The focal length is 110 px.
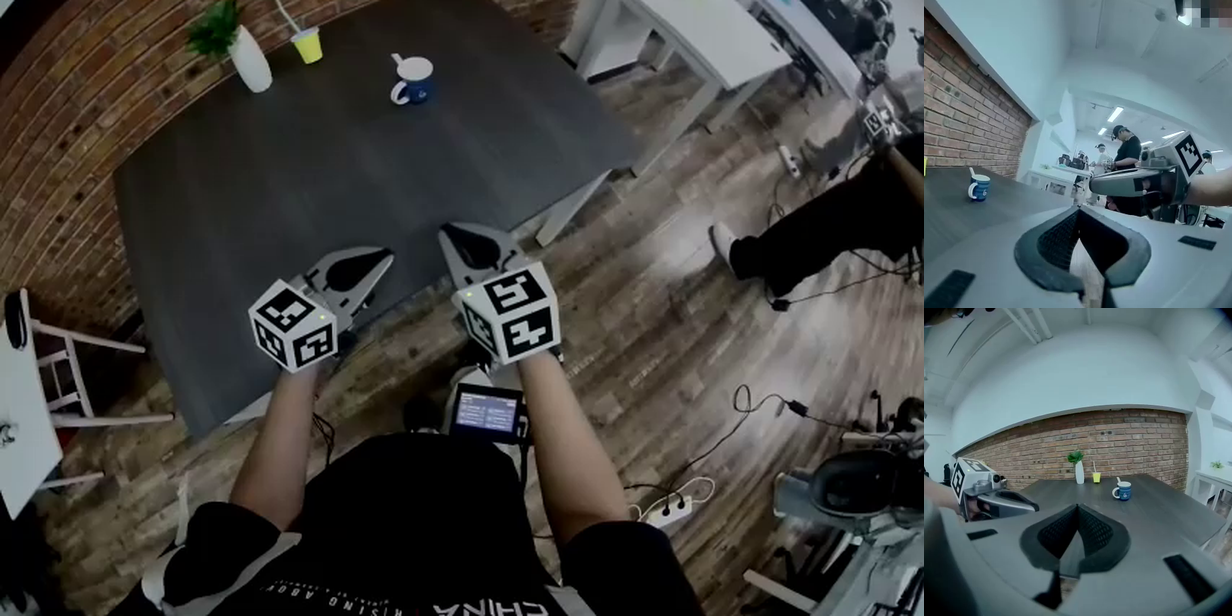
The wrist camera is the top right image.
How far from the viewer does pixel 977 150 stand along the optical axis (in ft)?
2.38

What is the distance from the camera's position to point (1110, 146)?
463.9cm

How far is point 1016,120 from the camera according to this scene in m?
1.17

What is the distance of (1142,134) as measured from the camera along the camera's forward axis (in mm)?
4551

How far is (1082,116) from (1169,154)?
447.0cm

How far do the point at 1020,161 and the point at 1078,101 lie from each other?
305.8 cm

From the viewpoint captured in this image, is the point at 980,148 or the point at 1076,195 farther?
the point at 1076,195

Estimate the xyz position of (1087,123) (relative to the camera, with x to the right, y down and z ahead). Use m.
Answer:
(0.386, -1.289, 4.561)

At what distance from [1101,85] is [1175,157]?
1.88 m

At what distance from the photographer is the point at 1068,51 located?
1628mm

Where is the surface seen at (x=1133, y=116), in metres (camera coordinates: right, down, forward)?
(2.039, -1.382, 3.763)

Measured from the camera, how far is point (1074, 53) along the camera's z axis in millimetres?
1679

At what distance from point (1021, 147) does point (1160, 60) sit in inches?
127.18

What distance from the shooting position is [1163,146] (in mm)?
158

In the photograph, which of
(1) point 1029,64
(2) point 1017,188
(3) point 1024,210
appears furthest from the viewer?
(1) point 1029,64

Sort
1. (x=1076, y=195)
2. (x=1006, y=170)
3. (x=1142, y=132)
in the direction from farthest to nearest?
1. (x=1142, y=132)
2. (x=1076, y=195)
3. (x=1006, y=170)

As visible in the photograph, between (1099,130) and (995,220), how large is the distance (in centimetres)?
465.4

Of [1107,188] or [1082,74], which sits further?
[1082,74]

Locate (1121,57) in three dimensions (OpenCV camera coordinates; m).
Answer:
(0.829, -1.841, 1.660)

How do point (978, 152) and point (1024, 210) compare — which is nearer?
point (1024, 210)

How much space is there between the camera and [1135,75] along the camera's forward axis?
1.63 meters

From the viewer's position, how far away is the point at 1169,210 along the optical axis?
0.470 ft

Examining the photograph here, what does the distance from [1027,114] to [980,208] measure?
4.329 ft
